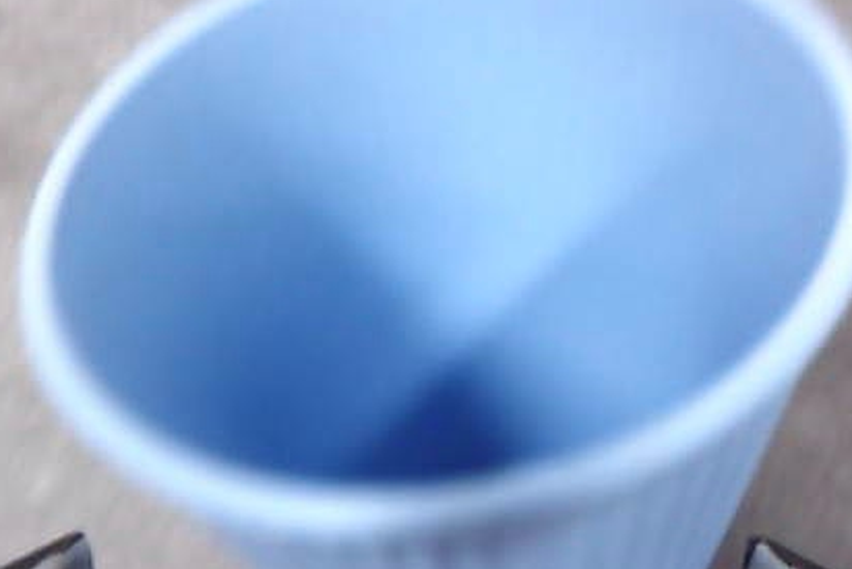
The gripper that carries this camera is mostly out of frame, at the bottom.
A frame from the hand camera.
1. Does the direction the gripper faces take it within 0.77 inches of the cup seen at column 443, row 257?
no
